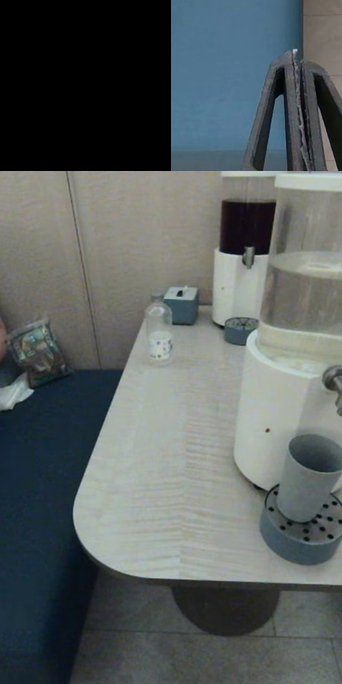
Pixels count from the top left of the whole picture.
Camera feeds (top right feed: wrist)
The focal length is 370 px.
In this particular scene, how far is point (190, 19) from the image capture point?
78.0 centimetres

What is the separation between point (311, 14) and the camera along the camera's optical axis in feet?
4.68

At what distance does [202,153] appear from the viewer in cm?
59.3

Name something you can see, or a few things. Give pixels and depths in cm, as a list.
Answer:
- blue bench seat [180, 43]: 73.2 cm

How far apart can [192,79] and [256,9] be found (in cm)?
22.4

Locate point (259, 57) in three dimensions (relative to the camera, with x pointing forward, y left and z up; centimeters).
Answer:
(70.0, -0.5, 5.4)

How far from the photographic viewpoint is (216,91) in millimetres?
650

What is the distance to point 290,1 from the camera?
79.9cm

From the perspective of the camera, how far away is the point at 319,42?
52.09 inches

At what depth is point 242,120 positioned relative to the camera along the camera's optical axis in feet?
2.00

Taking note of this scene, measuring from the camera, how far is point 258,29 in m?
0.75

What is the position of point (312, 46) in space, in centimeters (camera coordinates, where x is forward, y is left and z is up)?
(132.0, -19.9, 14.0)
